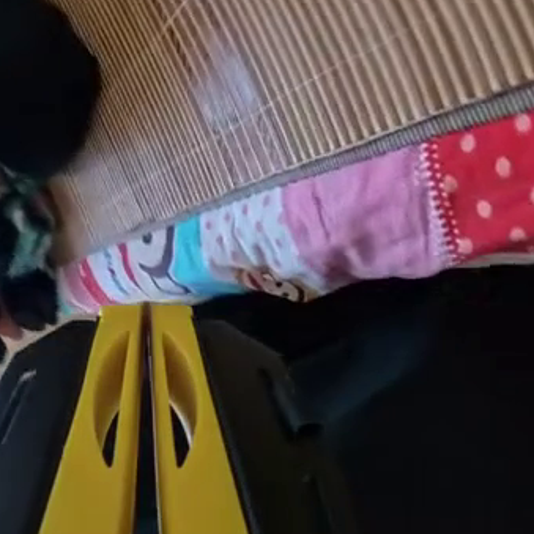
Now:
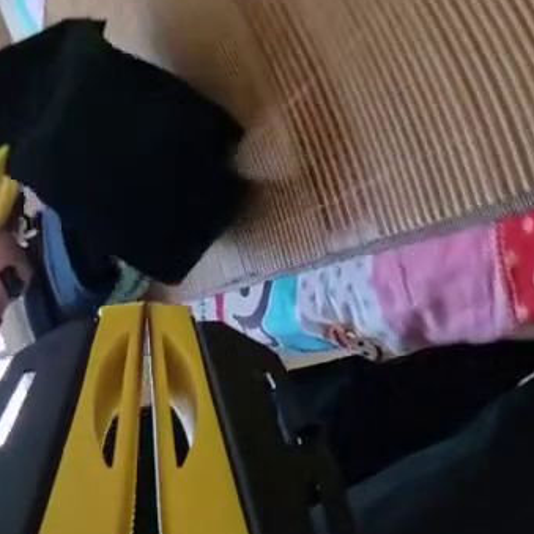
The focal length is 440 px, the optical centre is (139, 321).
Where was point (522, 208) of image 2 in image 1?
[460, 124]
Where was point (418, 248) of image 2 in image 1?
[333, 177]
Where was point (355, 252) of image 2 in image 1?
[261, 186]
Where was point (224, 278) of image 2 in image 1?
[124, 225]
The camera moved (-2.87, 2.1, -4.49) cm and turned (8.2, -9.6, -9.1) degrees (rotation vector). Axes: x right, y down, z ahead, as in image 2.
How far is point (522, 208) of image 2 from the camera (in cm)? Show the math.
Match in image 1: (460, 124)
Lens distortion: too large to triangulate
Estimated depth ≈ 19.8 cm
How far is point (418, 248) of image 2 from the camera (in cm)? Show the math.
Match in image 1: (333, 177)
Lens distortion: too large to triangulate
Estimated depth ≈ 28.4 cm
